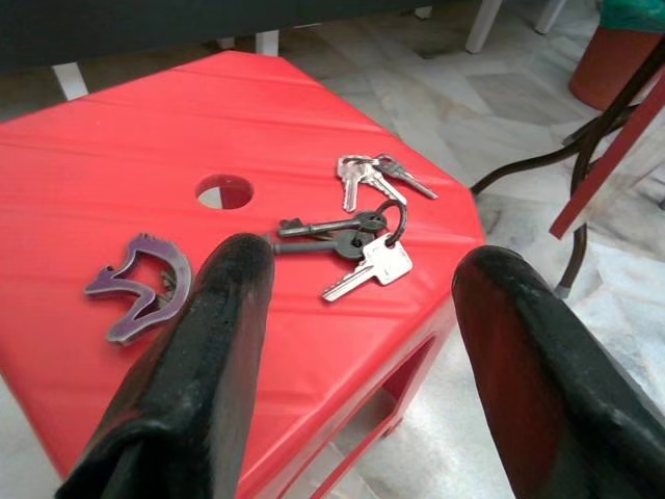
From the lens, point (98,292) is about 7.5 inches away.
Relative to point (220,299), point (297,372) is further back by 4.9 inches.
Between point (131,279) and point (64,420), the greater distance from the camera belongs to point (131,279).
